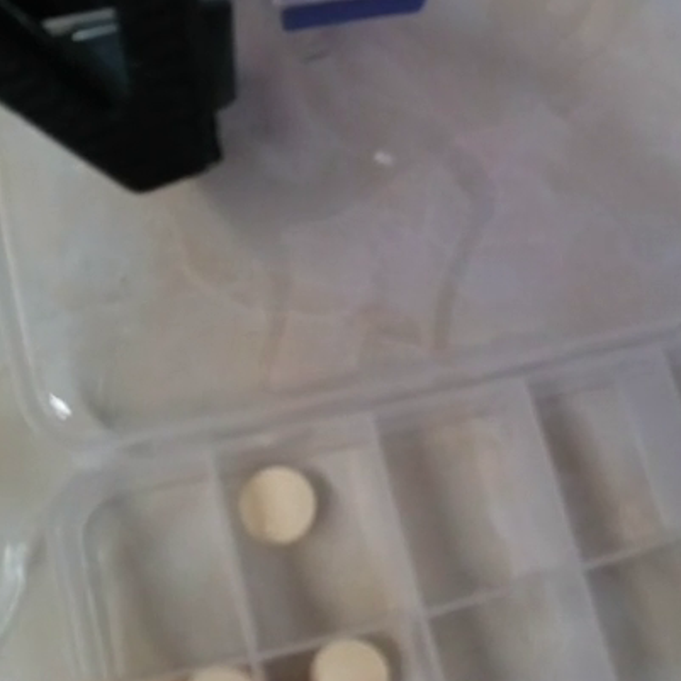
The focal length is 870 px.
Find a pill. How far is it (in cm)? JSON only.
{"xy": [279, 505], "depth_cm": 14.2}
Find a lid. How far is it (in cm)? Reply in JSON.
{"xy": [493, 182], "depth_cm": 17.4}
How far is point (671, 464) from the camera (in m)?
0.157
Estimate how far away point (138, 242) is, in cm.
15.6
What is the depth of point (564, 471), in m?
0.153
